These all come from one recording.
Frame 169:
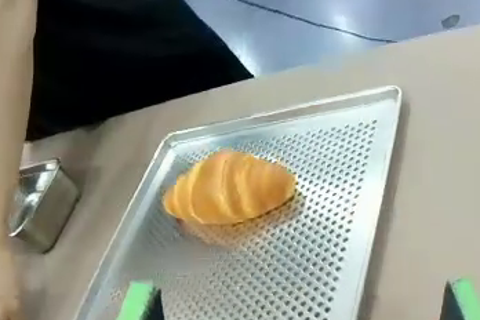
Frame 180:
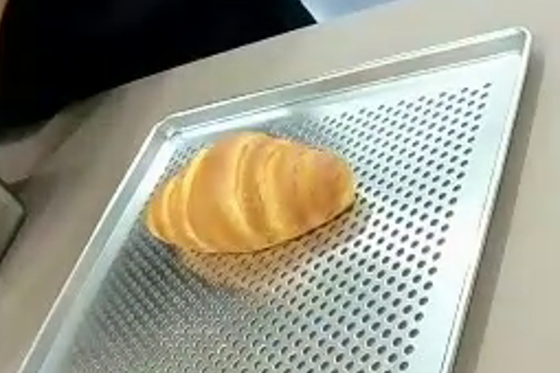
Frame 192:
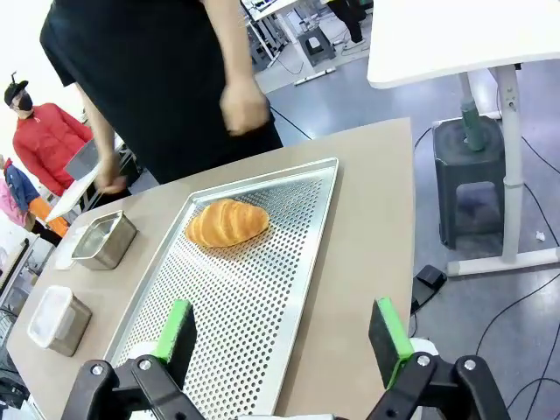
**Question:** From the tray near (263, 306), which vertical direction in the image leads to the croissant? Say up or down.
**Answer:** up

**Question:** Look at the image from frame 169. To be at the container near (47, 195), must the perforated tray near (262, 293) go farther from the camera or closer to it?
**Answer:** farther

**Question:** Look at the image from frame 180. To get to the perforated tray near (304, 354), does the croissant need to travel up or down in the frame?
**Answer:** down

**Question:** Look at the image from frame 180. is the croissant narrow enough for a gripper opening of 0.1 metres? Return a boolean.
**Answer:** true

